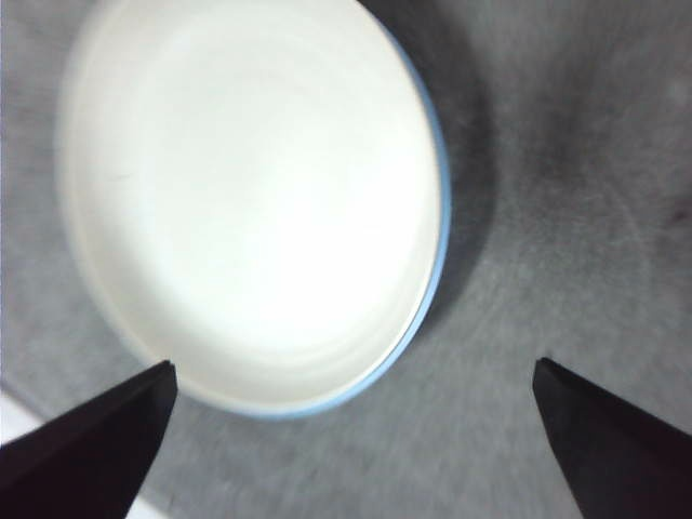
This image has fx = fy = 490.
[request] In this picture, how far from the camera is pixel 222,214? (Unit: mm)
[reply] 249mm
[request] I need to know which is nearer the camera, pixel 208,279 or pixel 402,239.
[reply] Pixel 402,239
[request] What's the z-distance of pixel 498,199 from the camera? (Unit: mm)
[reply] 193mm
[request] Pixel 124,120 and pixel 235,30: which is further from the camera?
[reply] Pixel 124,120
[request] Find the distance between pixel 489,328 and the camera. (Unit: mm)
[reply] 201mm
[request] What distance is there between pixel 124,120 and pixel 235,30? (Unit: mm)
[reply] 92mm
